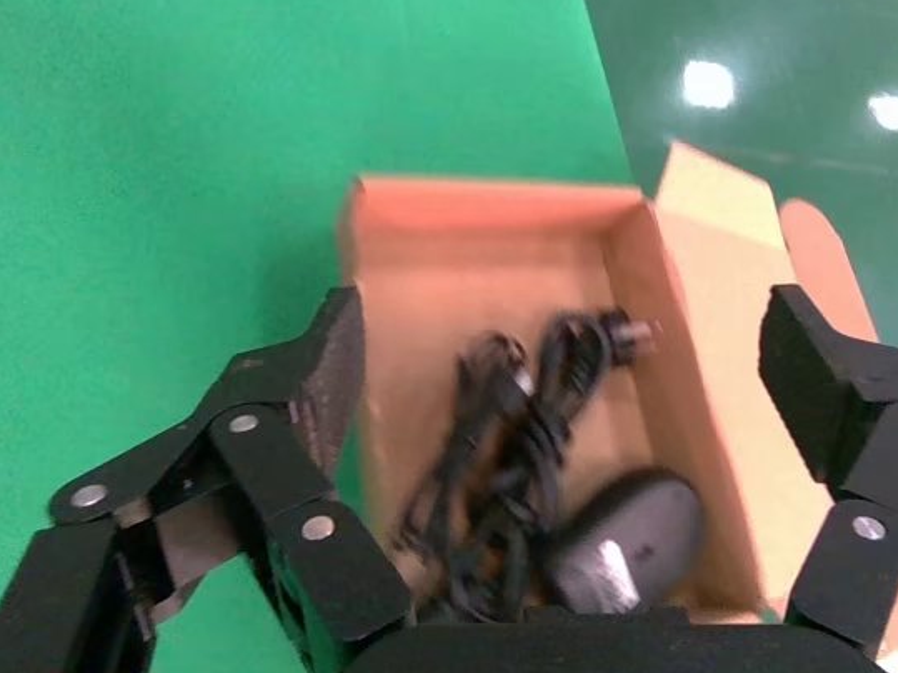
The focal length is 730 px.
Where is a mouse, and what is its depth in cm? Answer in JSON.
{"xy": [627, 533], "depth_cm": 35.8}
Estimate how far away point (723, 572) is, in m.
0.378
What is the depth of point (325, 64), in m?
0.440
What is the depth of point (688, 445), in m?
0.400
